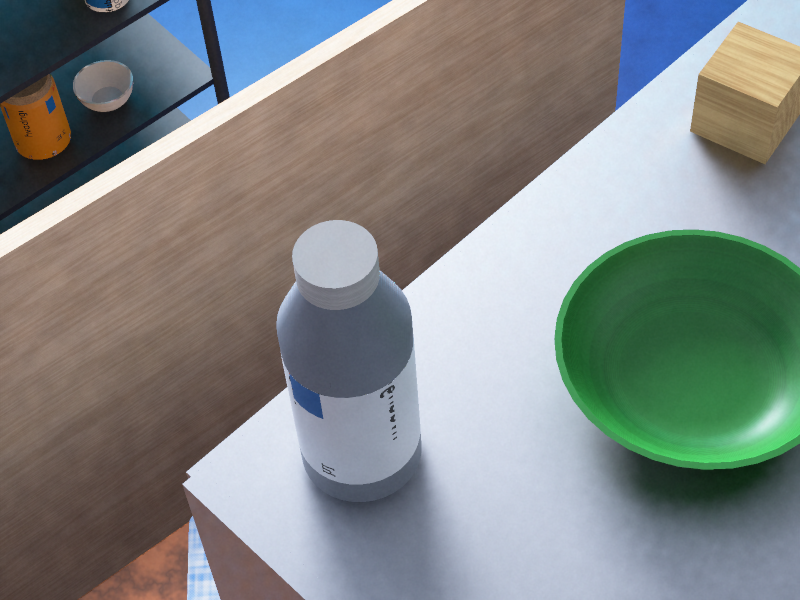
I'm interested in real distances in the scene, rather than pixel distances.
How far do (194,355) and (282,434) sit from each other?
0.855 metres

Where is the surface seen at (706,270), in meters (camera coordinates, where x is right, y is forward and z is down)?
(0.134, 0.693, -0.013)

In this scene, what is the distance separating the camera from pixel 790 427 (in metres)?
0.644

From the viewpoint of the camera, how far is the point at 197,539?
1.322 metres

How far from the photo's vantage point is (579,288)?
677 millimetres

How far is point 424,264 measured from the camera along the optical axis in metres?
1.686

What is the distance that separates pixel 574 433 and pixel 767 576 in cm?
9.8

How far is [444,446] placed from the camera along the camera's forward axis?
66.4 centimetres

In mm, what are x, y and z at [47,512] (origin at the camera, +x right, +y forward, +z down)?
(-338, 1524, 204)

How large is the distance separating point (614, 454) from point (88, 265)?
0.759 m

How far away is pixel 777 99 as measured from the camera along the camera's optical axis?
715mm

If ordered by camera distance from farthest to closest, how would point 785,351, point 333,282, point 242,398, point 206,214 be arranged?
point 242,398, point 206,214, point 785,351, point 333,282

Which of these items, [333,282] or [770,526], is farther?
[770,526]

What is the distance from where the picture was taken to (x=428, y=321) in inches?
27.63

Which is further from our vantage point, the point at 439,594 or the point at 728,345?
the point at 728,345

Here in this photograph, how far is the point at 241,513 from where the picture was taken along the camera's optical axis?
0.650m

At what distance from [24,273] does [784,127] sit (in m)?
0.723

